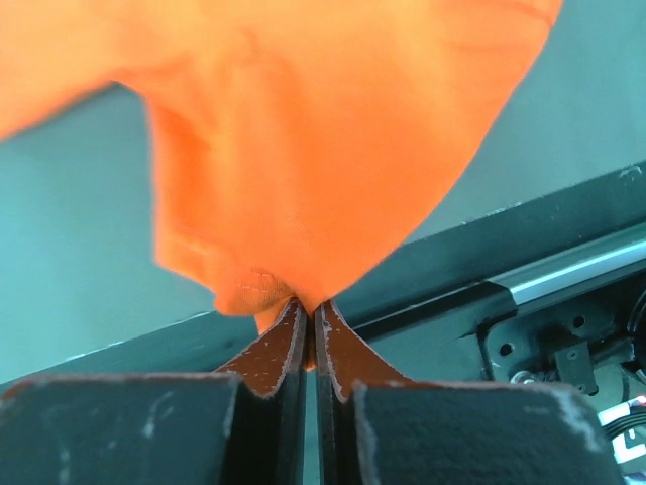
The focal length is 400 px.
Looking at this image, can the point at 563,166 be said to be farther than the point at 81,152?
Yes

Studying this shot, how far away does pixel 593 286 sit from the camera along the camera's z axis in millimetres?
203

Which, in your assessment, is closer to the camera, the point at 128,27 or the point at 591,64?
the point at 128,27

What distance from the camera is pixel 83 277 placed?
17.7 cm

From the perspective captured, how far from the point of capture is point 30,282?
0.574ft

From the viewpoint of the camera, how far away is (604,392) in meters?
0.212

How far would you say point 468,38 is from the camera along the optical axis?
0.164 m

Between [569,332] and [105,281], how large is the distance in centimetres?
23.1

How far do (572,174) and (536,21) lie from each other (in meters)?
0.074

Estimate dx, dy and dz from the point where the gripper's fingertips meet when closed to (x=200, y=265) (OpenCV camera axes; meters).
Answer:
(-0.051, -0.012, 0.026)

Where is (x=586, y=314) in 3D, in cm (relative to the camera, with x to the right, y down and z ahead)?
(13.7, 3.6, 20.4)

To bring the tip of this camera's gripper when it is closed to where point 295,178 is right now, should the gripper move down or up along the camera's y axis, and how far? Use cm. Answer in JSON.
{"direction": "up", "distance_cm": 4.9}

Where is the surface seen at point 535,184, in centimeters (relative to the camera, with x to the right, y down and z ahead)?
(10.4, -3.0, 19.2)

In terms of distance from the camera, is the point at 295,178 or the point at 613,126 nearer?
the point at 295,178

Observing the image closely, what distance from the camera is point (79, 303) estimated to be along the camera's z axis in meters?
0.179

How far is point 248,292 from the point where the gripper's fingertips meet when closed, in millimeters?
31

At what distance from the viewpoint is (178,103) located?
0.157 m

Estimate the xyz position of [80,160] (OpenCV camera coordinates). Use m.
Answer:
(-0.104, -0.037, 0.167)

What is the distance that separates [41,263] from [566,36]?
0.850ft

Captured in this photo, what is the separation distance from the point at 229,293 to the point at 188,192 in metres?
0.046

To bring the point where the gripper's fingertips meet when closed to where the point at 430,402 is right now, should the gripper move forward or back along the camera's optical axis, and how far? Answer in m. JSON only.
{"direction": "back", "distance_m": 0.116}

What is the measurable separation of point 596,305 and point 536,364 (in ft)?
0.141

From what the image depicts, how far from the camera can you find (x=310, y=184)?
0.172 m

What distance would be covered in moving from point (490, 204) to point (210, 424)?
0.614 feet

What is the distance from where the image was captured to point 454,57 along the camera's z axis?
166 millimetres
